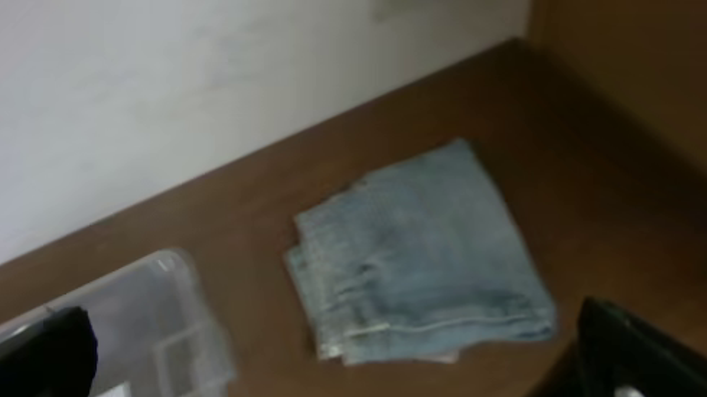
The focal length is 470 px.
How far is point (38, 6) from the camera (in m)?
0.452
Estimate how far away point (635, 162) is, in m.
0.541
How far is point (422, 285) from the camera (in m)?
0.470
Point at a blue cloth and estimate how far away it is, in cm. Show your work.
Pixel: (417, 283)
Edges: (307, 313), (516, 233)
Apparent size = √((516 - 307)² + (313 - 233)²) = 224 px
True size ≈ 23.5 cm
Depth = focal length × true size / apparent size = 470 × 23.5 / 224 = 49.3 cm
